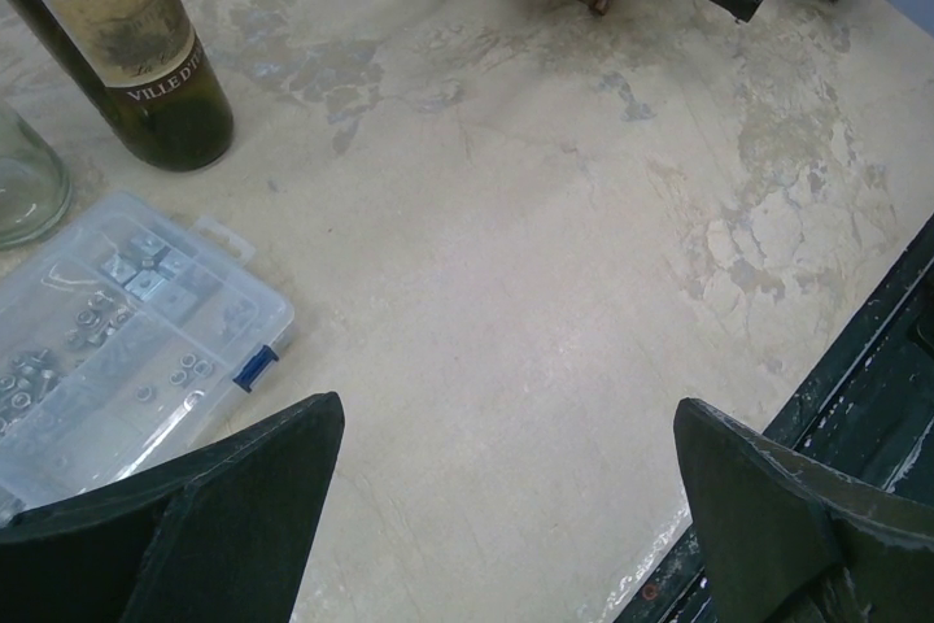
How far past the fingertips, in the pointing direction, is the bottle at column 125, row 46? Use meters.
0.221m ahead.
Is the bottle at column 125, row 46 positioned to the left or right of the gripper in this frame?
Left.
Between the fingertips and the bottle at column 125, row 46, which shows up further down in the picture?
The fingertips are further down in the picture.
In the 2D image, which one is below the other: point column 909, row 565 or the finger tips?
In the 2D image, point column 909, row 565 is below the finger tips.
